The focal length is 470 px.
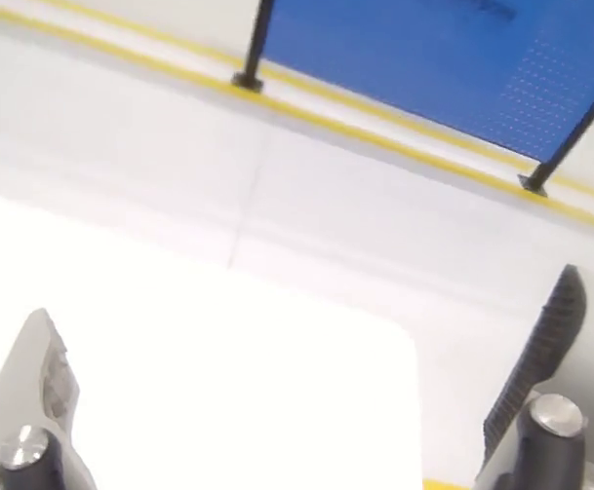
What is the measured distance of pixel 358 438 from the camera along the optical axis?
1.268ft

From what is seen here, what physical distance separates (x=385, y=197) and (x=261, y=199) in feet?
1.64

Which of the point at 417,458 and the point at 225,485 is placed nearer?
the point at 225,485

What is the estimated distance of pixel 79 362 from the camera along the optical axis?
36.5 cm

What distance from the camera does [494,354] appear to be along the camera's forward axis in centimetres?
139.9

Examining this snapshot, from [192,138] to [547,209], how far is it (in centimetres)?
156.5

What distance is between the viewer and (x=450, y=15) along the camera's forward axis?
74.90 inches

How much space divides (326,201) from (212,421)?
1367 millimetres

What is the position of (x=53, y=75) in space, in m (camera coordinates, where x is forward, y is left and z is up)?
(1.748, 0.882, 0.615)

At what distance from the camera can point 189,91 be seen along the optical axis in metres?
1.92

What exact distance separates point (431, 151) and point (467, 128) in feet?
0.71

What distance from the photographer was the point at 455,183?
2.01 m

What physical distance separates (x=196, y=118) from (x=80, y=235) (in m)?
1.44

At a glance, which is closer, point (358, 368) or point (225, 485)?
point (225, 485)

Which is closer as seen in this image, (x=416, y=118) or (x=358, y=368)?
(x=358, y=368)

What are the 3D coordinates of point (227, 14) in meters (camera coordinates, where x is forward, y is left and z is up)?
(2.007, 0.284, 0.952)

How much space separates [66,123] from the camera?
5.229 ft

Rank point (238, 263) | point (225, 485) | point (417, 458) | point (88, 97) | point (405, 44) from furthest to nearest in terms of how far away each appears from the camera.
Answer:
point (405, 44) > point (88, 97) > point (238, 263) > point (417, 458) > point (225, 485)

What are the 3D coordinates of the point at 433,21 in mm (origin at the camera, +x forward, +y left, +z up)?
(1922, -548, 893)

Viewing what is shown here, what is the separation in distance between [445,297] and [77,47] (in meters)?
1.70

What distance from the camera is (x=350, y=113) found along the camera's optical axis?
2172 mm

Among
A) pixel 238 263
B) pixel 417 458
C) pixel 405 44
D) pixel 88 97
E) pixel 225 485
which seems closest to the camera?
pixel 225 485

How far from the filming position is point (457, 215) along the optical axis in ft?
6.10
